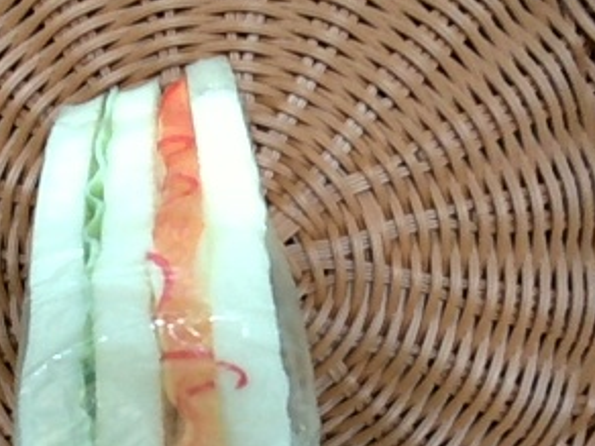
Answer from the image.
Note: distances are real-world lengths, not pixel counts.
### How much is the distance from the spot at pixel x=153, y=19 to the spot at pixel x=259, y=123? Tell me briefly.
Approximately 3.9cm.

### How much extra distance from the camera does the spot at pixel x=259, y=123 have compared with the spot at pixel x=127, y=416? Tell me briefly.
Roughly 8.2cm farther from the camera.

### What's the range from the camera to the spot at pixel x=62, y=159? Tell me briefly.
Maybe 17.9cm.

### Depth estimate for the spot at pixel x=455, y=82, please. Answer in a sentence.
It's about 21.5cm away.

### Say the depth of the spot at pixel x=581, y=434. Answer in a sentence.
That's 22.1cm.

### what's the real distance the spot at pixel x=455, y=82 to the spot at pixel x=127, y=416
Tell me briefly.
About 12.9cm, straight-line.

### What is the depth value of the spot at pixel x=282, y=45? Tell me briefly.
Roughly 21.4cm from the viewpoint.

